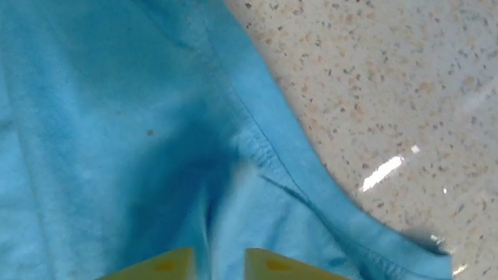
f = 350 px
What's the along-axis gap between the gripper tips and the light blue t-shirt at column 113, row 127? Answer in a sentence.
The forward offset of the light blue t-shirt at column 113, row 127 from the gripper's fingertips along the gripper's pointing direction is 7.5cm.

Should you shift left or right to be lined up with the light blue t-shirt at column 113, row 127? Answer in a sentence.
Relative to the end effector, the light blue t-shirt at column 113, row 127 falls on the left.

